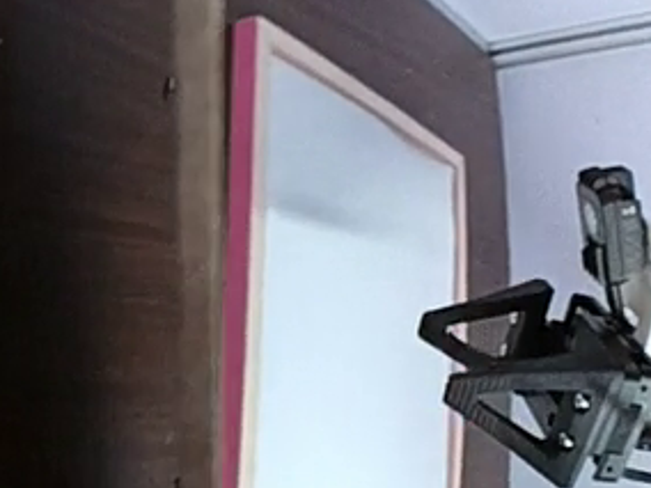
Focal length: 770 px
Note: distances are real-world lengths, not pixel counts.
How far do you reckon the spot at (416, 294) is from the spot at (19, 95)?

40.4 cm.

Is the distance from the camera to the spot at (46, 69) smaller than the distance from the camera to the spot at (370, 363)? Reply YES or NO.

YES.

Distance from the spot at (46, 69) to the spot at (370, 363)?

33.3 cm.

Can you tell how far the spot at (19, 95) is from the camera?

33.0 cm.

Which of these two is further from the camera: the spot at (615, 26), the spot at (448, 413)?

The spot at (615, 26).

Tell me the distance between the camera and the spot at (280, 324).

48.0 cm.

